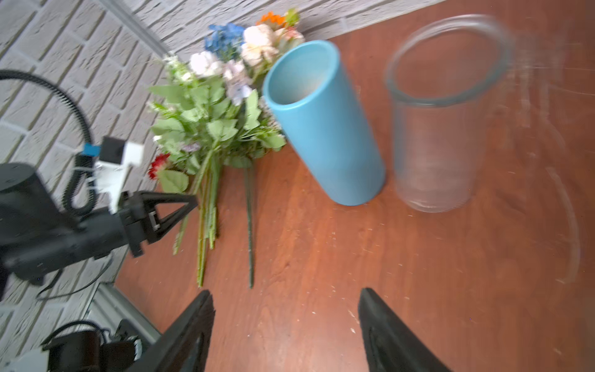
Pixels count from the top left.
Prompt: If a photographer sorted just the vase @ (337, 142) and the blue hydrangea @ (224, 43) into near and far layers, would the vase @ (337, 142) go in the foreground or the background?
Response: the foreground

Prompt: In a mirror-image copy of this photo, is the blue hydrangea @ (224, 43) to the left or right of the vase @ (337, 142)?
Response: right

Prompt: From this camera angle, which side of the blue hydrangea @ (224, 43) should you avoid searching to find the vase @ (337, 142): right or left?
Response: left

